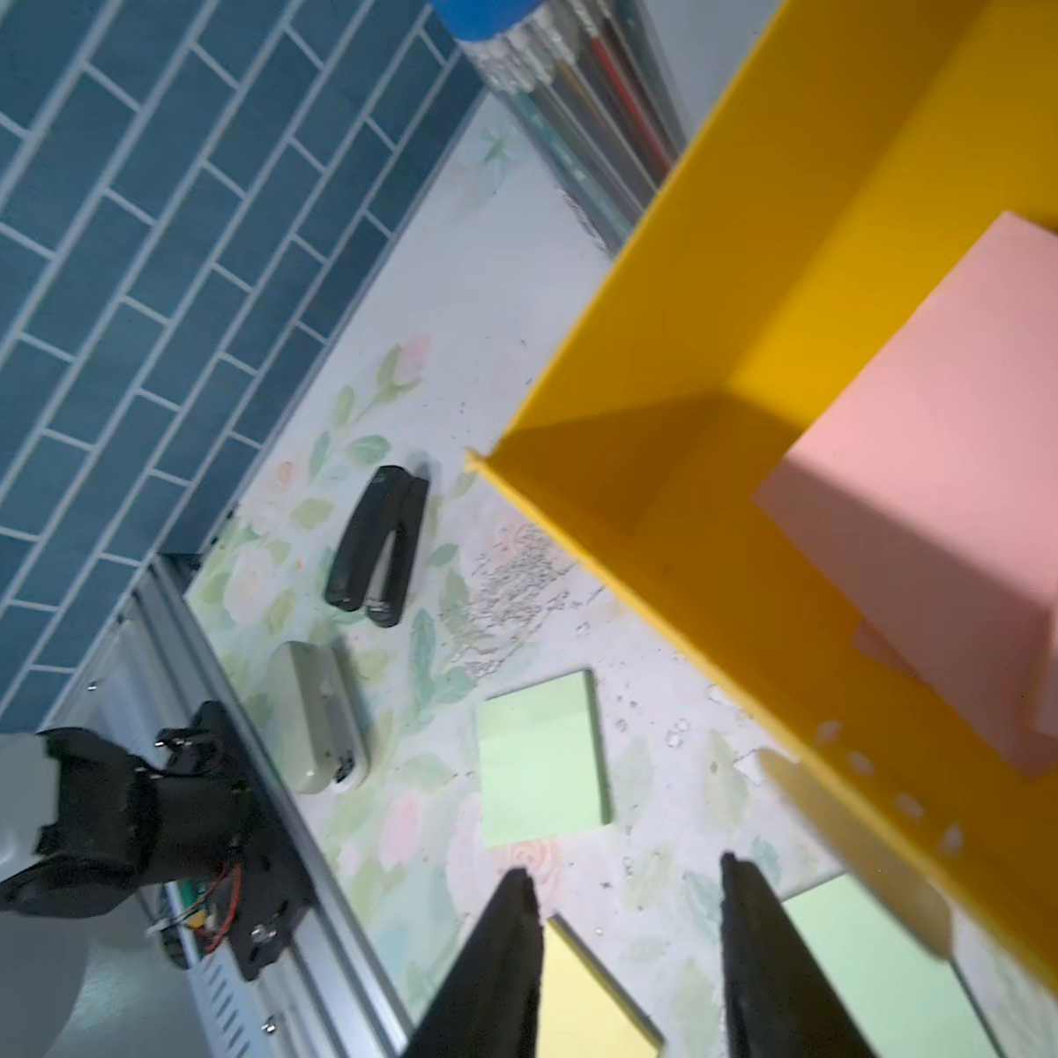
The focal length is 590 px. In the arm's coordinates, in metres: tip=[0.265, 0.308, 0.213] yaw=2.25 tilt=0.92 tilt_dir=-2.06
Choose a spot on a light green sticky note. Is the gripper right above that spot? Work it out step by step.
Light green sticky note: at (538, 736)
Going straight down, the gripper lands at: (839, 829)
Offset right in the picture ≈ -0.158 m
Offset up in the picture ≈ 0.040 m
Picture right, in the arm's axes = (cos(yaw), sin(yaw)) = (cos(2.25), sin(2.25)) = (-0.628, 0.778)
Picture up, in the arm's axes = (-sin(yaw), cos(yaw)) = (-0.778, -0.628)
Move = offset right × picture right + offset up × picture up = -0.158 × (-0.628, 0.778) + 0.040 × (-0.778, -0.628) = (0.068, -0.148) m
Goal = tip + move = (0.265, 0.308) + (0.068, -0.148) = (0.333, 0.160) m
Length of the move = √(0.068² + (-0.148)²) = 0.163 m
Lined up (within 0.02 m)? 0.163 ≥ 0.02, so no
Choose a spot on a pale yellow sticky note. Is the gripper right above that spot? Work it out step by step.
Pale yellow sticky note: at (591, 1023)
Going straight down, the gripper lands at: (839, 829)
Offset right in the picture ≈ -0.123 m
Offset up in the picture ≈ -0.084 m
Picture right, in the arm's axes = (cos(yaw), sin(yaw)) = (cos(2.25), sin(2.25)) = (-0.628, 0.778)
Picture up, in the arm's axes = (-sin(yaw), cos(yaw)) = (-0.778, -0.628)
Move = offset right × picture right + offset up × picture up = -0.123 × (-0.628, 0.778) + (-0.084) × (-0.778, -0.628) = (0.143, -0.043) m
Goal = tip + move = (0.265, 0.308) + (0.143, -0.043) = (0.408, 0.265) m
Length of the move = √(0.143² + (-0.043)²) = 0.149 m
Lined up (within 0.02 m)? 0.149 ≥ 0.02, so no
